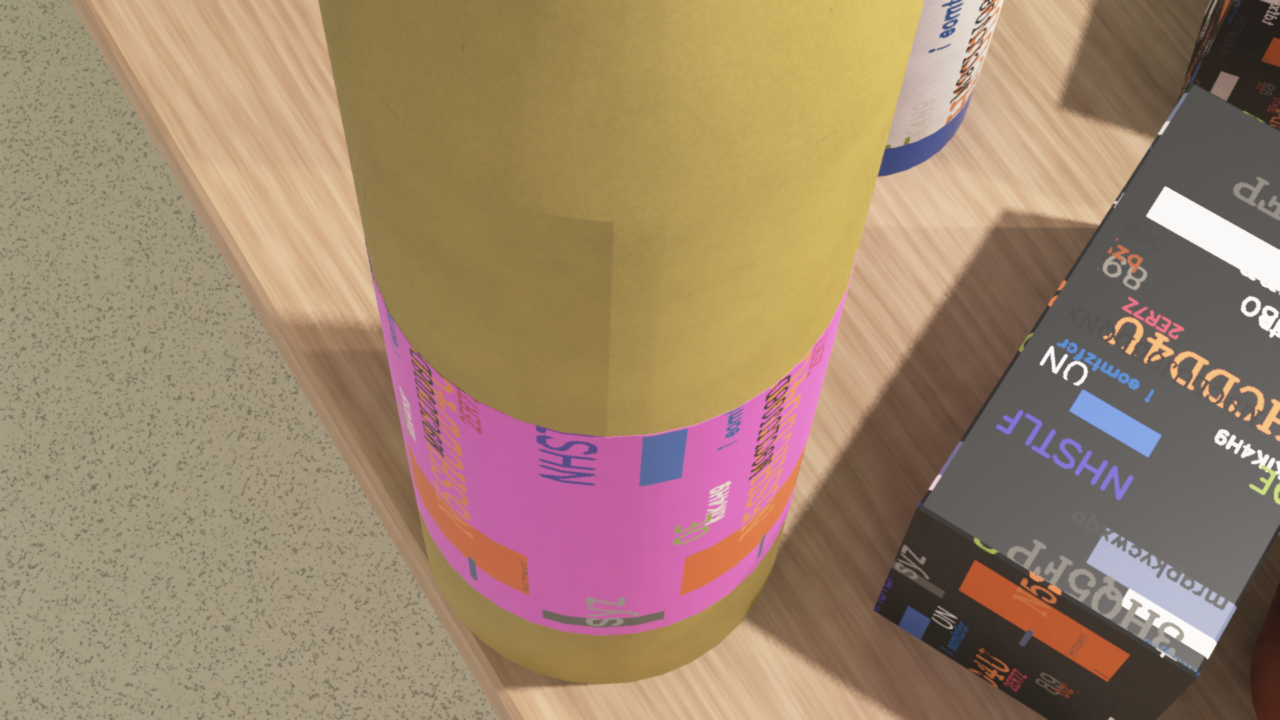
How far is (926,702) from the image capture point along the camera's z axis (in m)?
0.499

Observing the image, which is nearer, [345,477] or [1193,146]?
[1193,146]

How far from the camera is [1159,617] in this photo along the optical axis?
1.420 feet

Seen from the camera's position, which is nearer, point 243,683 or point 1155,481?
point 1155,481

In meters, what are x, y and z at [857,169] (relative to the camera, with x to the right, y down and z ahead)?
(0.032, -0.028, 0.309)

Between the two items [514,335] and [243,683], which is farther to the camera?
[243,683]

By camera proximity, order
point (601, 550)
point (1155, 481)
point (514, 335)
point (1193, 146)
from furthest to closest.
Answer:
point (1193, 146)
point (1155, 481)
point (601, 550)
point (514, 335)

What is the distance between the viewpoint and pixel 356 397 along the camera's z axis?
0.527 m

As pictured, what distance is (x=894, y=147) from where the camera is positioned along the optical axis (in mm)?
543

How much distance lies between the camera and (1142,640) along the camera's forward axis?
431mm

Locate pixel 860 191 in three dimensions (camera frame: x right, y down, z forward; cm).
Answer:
(3.3, -2.6, 32.0)

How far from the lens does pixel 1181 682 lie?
1.426ft

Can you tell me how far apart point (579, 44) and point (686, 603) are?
206 millimetres

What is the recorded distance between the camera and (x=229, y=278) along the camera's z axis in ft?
4.467

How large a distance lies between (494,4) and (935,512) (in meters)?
0.203

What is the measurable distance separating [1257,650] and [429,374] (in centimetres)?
23.0

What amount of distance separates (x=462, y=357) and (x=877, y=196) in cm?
23.1

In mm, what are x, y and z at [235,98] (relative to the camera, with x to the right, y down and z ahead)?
(-107, -69, 561)

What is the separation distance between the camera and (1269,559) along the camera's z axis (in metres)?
0.516

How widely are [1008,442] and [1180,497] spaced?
37 millimetres

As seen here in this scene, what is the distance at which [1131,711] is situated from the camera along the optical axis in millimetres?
463

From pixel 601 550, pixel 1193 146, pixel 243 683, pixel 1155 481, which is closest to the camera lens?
pixel 601 550

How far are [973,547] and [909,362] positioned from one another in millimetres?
101
